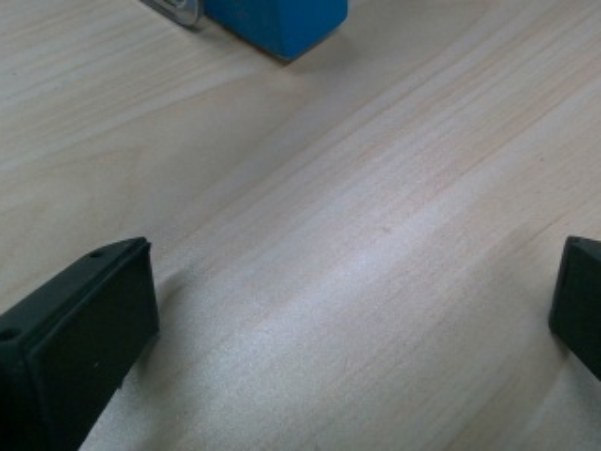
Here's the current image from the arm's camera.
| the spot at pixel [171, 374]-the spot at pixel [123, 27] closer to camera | spot at pixel [171, 374] |
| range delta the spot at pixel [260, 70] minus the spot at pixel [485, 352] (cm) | 4.1 |
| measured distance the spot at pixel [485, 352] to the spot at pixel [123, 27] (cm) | 15.6 |
